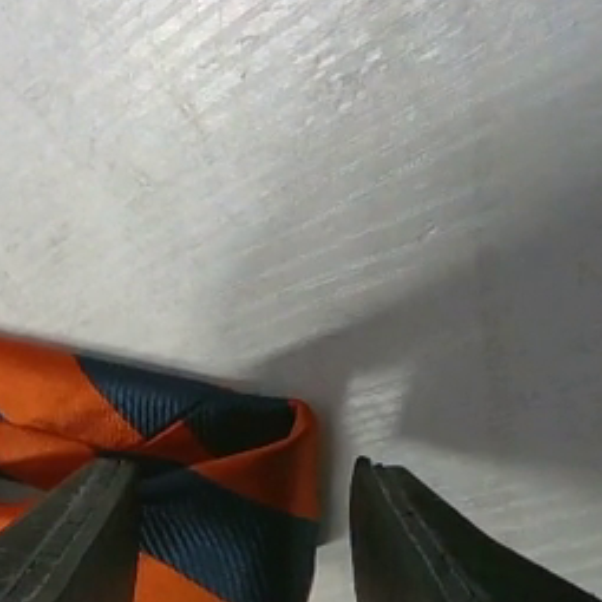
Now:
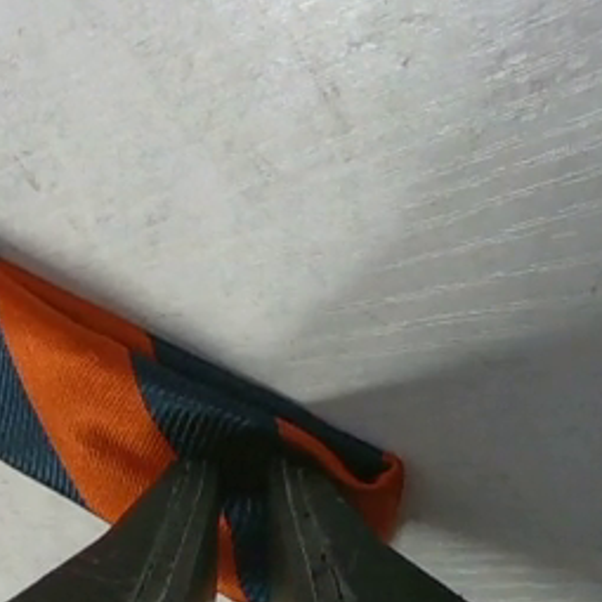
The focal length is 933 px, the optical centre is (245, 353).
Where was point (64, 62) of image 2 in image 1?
out of view
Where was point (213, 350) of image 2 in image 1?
[122, 348]
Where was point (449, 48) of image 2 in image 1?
[276, 59]
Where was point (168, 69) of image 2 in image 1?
[54, 108]
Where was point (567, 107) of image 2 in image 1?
[373, 93]
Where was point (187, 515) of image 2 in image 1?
on the gripper
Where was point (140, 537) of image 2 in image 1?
on the gripper
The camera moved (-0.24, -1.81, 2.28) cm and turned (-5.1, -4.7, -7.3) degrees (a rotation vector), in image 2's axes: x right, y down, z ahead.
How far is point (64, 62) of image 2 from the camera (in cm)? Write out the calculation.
Same point in image 1: out of view, so can't triangulate
Depth by eye ≈ 14.2 cm
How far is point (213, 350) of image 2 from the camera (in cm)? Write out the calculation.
Same point in image 1: (122, 348)
Lens distortion: small
Without the rotation = (122, 348) rotated by (5.1, 4.7, 7.3) degrees = (206, 254)
Parallax in y = 254 - 350 = -96 px
Pixels from centre = 254 - 353 = -99 px
Depth = (focal length × move down - pixels from centre × move ahead) / parallax = (933 × (-1.81) - (-99) × 2.28) / (-96) = (-1688.73 - (-225.72)) / (-96) = -1463.01 / (-96) = 15.2 cm
